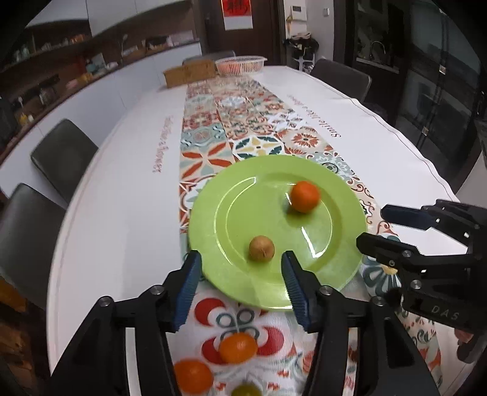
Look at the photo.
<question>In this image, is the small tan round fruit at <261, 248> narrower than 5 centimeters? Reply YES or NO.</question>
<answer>YES</answer>
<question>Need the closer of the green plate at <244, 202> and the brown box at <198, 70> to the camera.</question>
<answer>The green plate</answer>
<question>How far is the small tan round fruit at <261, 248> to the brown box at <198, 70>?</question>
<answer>90.9 centimeters</answer>
